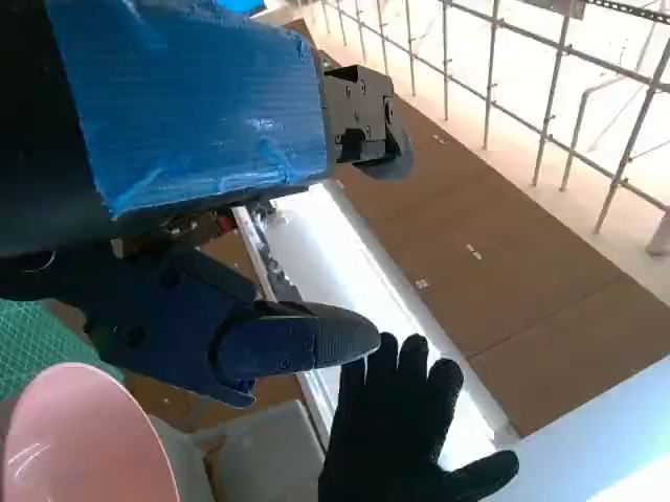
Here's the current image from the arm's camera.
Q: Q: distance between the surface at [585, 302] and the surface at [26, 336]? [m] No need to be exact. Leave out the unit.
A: 1.8
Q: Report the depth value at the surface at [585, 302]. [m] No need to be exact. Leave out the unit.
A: 1.6
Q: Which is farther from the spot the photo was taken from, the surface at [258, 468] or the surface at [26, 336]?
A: surface at [258, 468]
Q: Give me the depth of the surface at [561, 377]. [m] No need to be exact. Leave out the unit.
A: 1.5
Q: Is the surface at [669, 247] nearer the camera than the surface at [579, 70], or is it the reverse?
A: surface at [669, 247]
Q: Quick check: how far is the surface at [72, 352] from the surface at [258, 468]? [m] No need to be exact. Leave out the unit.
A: 0.9
